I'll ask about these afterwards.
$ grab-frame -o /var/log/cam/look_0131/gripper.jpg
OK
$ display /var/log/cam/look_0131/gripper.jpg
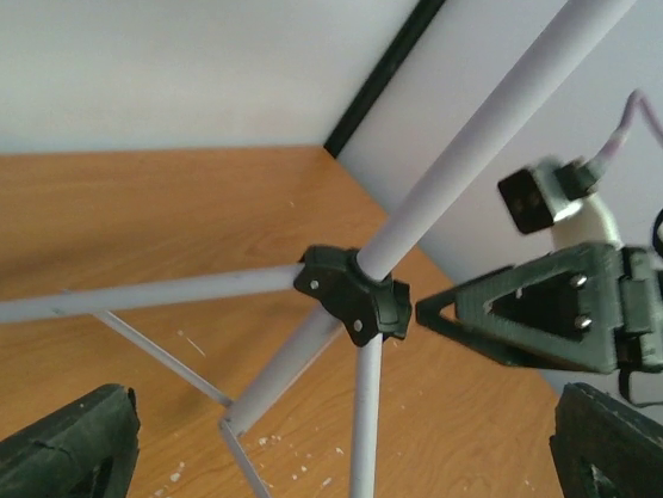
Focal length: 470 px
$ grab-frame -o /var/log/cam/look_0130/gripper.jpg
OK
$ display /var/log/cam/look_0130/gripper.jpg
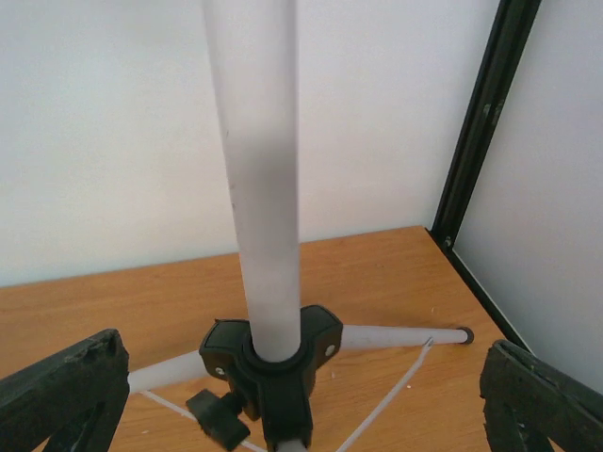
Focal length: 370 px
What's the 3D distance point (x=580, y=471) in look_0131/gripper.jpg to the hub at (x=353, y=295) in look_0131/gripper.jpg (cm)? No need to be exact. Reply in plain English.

It's about 16 centimetres.

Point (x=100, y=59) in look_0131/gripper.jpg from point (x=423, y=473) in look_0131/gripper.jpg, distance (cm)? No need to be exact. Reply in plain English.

Just about 54 centimetres.

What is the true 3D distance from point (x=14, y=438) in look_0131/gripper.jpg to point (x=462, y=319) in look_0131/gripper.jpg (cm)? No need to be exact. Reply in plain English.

Straight line: 20 centimetres.

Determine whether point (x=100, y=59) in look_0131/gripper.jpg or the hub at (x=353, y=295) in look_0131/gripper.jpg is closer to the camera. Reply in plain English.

The hub at (x=353, y=295) in look_0131/gripper.jpg is the nearer one.

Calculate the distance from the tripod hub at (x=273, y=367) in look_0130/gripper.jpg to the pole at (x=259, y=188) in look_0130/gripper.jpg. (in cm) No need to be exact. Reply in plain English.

8 centimetres or so.

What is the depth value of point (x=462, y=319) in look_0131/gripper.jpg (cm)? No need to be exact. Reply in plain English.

23 centimetres, roughly.

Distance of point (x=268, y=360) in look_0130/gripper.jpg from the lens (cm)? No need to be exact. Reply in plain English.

Somewhere near 14 centimetres.

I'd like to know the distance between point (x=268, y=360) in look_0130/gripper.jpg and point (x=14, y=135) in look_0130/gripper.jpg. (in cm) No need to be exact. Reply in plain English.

It's about 40 centimetres.

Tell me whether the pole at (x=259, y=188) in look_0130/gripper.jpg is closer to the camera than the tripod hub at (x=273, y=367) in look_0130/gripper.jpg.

yes

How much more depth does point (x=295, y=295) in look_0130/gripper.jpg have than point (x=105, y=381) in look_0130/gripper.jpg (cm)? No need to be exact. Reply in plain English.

Just about 4 centimetres.

